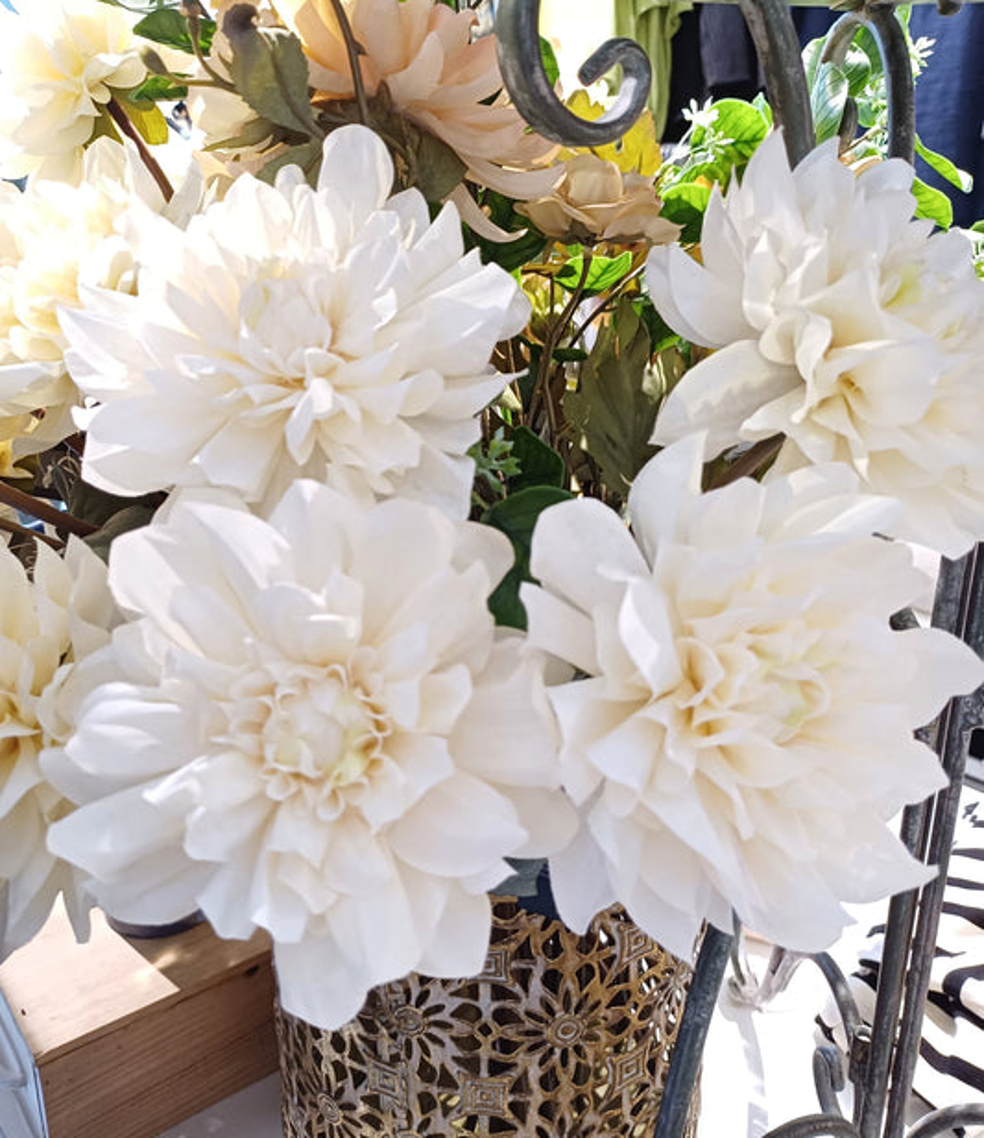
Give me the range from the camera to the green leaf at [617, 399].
556 mm

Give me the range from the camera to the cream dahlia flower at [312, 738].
451 mm

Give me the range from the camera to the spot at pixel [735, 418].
508 mm

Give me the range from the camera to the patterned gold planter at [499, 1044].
653 mm

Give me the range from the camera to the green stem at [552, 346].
623 mm

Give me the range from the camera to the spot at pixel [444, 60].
548 mm

